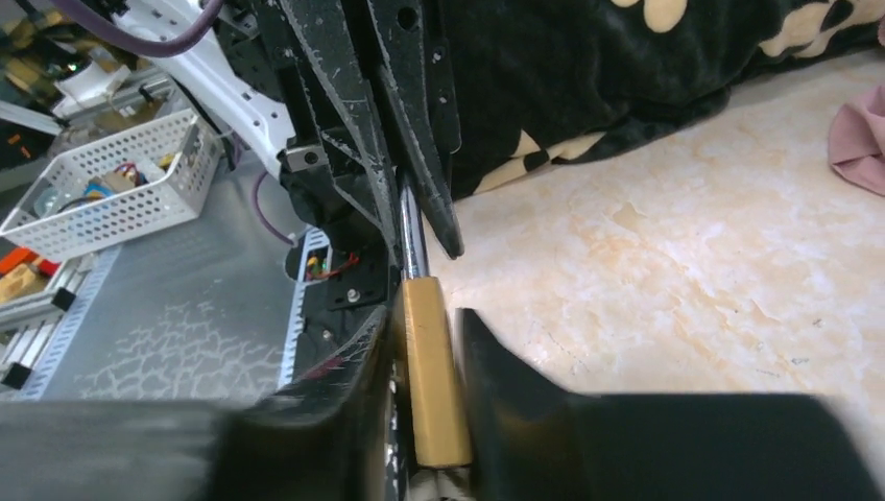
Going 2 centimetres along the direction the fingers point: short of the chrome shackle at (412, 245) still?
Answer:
No.
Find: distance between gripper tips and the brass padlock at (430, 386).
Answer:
About 2.2 inches from the brass padlock at (430, 386).
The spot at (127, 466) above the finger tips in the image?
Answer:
No.
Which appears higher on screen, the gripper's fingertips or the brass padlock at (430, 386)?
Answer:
In the picture, the gripper's fingertips appear higher than the brass padlock at (430, 386).
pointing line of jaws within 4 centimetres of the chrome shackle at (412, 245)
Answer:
Yes.
